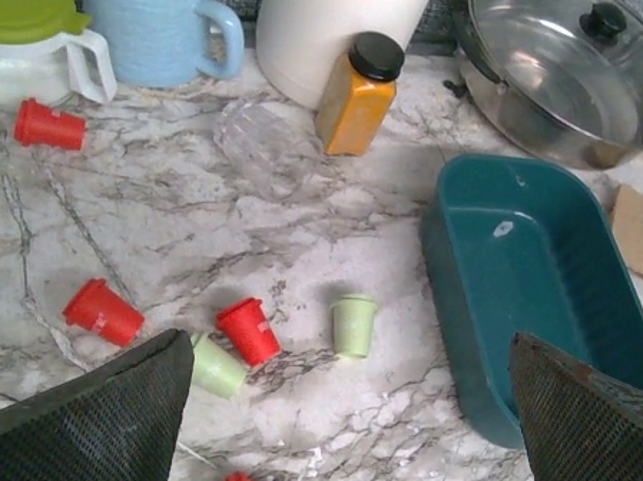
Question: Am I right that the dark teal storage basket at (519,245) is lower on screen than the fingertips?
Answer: No

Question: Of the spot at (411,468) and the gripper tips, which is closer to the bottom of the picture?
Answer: The spot at (411,468)

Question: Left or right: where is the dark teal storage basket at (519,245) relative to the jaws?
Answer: Right

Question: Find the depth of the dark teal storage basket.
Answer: 20.7 inches

